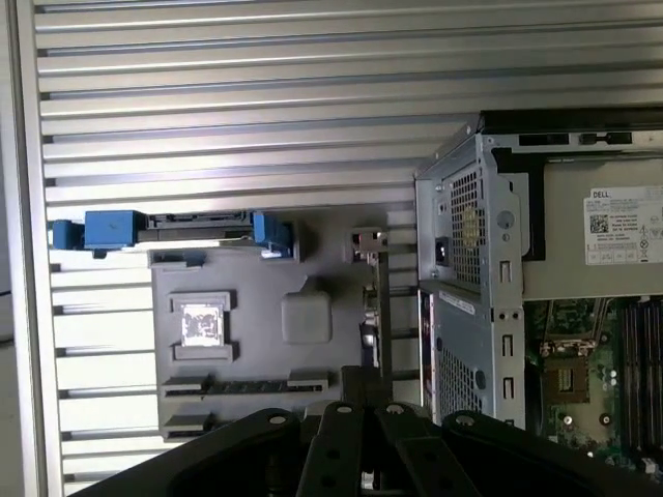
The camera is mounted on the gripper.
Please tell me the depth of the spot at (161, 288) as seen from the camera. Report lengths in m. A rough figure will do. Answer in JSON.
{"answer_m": 0.37}

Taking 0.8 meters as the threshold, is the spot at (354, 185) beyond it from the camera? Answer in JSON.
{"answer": false}

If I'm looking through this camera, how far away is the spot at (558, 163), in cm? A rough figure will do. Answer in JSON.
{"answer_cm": 22}

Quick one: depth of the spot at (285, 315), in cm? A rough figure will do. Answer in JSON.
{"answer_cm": 24}

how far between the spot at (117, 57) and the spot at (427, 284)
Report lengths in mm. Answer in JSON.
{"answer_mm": 351}

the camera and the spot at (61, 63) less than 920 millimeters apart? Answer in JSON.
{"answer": true}

